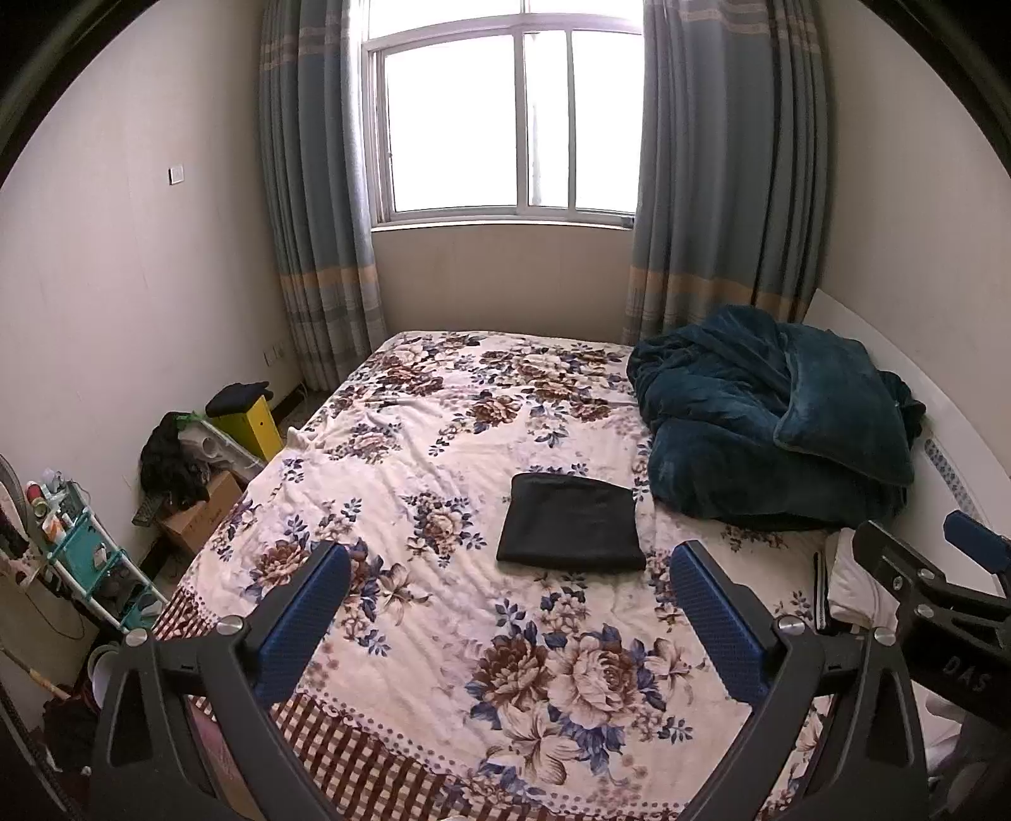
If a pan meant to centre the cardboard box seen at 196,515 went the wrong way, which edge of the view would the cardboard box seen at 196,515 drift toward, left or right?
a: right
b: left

b

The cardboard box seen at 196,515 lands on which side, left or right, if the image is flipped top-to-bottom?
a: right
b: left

b

